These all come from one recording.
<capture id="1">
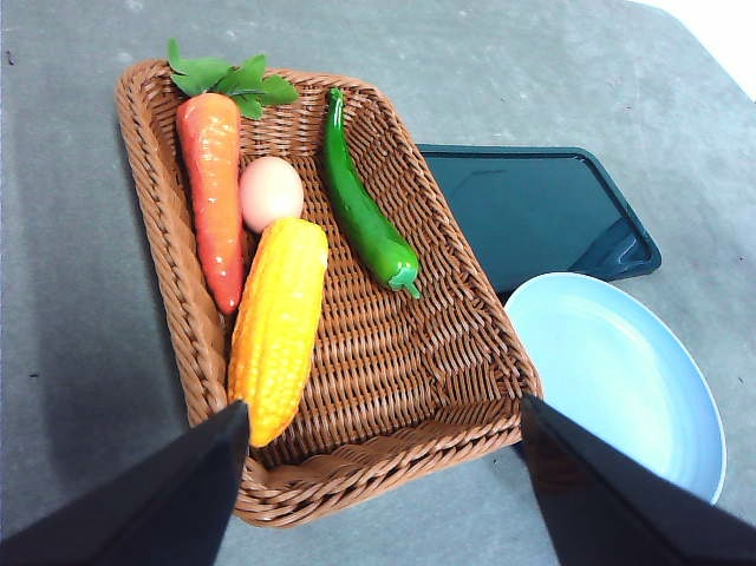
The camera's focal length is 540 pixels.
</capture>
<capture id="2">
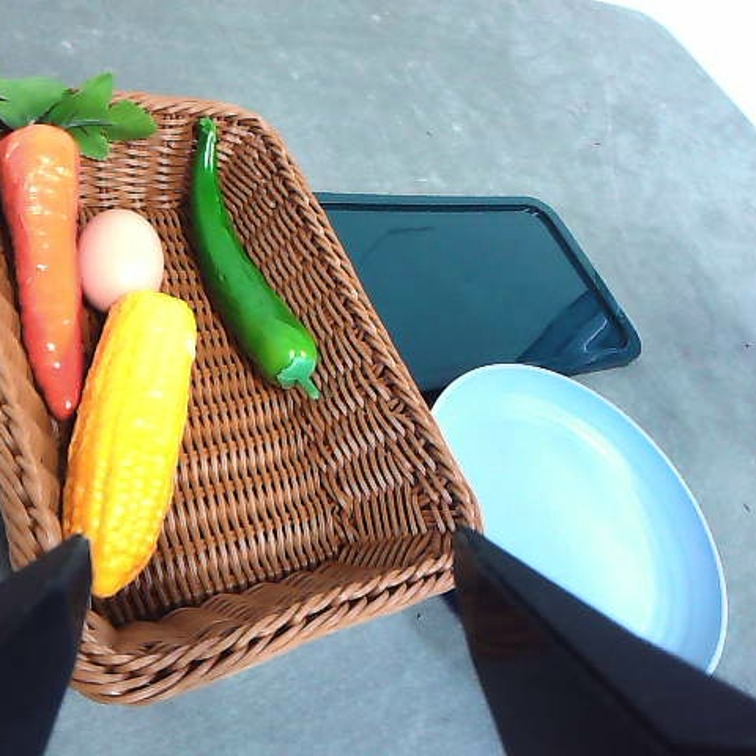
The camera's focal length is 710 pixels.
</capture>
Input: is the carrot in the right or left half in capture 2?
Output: Left.
